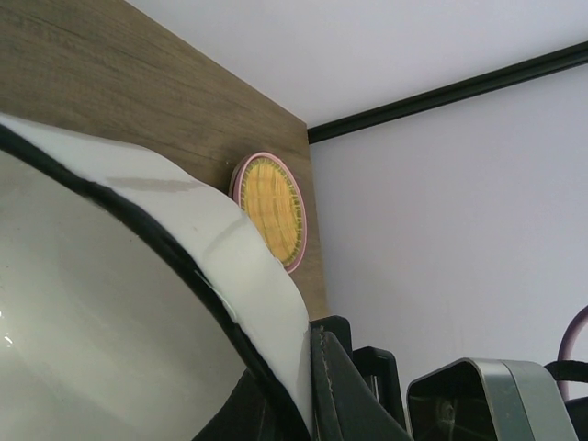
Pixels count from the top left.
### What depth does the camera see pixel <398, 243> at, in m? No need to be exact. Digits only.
0.78

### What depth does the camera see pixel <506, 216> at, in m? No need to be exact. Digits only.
0.69

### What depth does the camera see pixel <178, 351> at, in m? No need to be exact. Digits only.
0.12

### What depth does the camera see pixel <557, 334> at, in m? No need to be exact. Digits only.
0.64

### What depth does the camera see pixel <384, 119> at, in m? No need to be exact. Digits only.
0.81

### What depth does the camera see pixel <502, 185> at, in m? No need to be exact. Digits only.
0.70

